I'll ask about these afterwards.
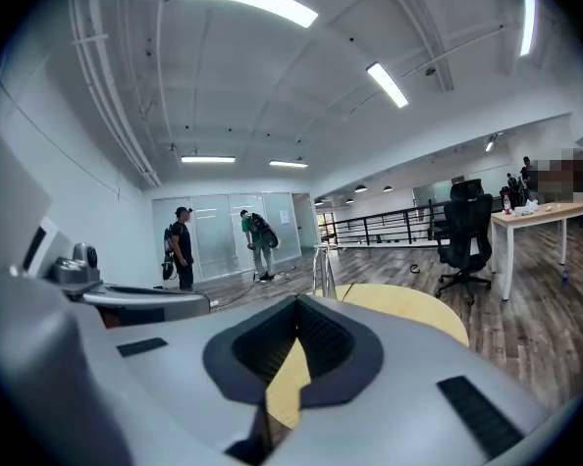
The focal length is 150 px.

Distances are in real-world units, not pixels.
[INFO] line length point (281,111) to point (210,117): 1.69 metres
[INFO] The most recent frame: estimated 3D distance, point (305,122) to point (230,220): 3.54 metres
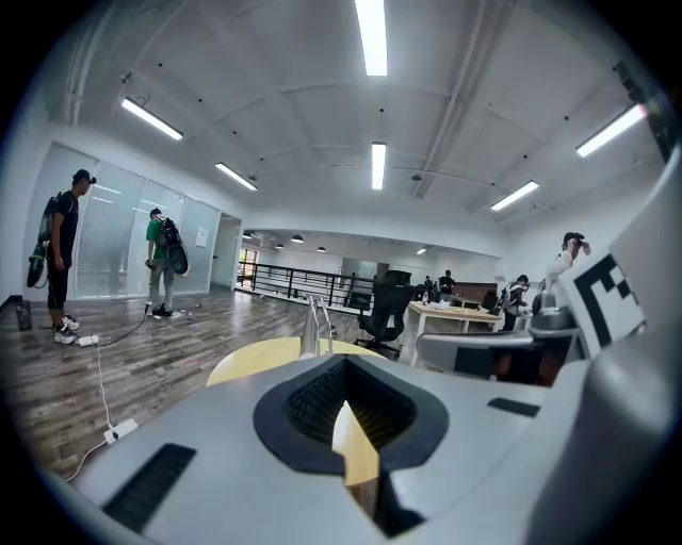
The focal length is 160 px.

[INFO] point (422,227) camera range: 3.92 metres
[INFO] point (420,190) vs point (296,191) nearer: Point (420,190)
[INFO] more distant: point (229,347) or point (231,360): Point (229,347)
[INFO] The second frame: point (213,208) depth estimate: 3.52 metres
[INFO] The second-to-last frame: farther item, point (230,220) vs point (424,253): Point (230,220)
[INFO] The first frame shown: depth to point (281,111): 2.93 metres
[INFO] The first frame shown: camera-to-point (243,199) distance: 4.54 metres
